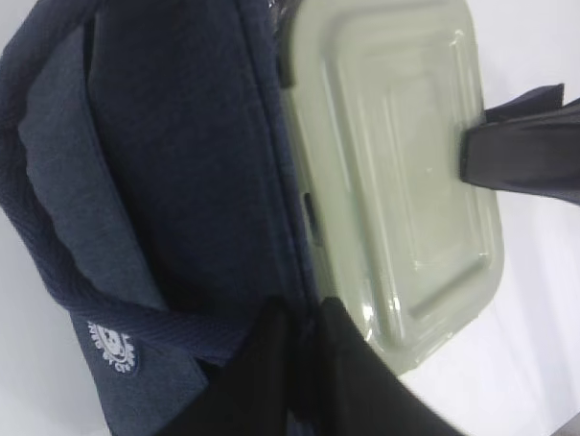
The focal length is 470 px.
The z-distance from the camera to pixel <257, 341> is 9 centimetres.
From the lens, pixel <46, 388> is about 21 centimetres away.
By my estimate, pixel <319, 308> is 11 centimetres from the camera.
The depth of pixel <303, 310> is 11 centimetres.
From the viewpoint of this photo, pixel <498, 63> is 39 centimetres away.
The distance between the lens and pixel <543, 378> is 41 centimetres.
The straight-line distance between pixel <271, 363> and pixel <543, 378> is 41 centimetres.
The actual distance between pixel <46, 388> and pixel <303, 310> is close to 16 centimetres.
